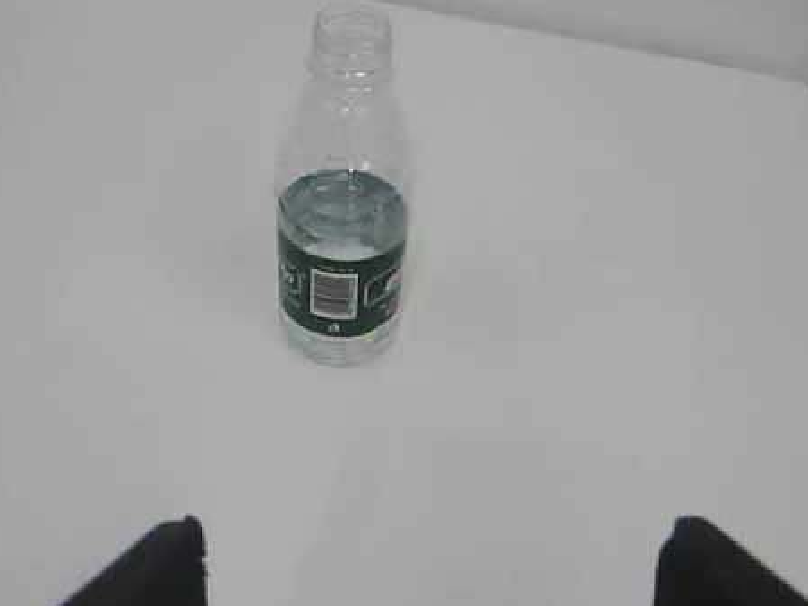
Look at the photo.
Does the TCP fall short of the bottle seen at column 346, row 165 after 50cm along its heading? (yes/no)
no
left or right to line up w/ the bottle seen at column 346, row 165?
Hmm, left.
